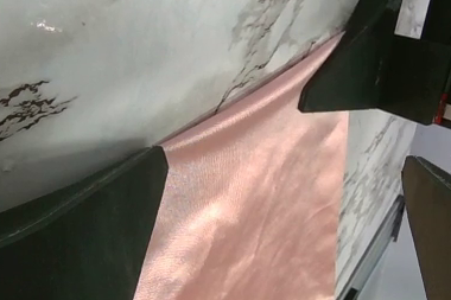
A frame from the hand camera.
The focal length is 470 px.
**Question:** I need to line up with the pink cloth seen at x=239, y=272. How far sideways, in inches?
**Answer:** 0.8 left

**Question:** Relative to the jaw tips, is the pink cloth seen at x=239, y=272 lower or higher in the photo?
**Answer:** lower

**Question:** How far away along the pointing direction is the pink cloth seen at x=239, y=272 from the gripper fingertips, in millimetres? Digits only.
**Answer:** 10

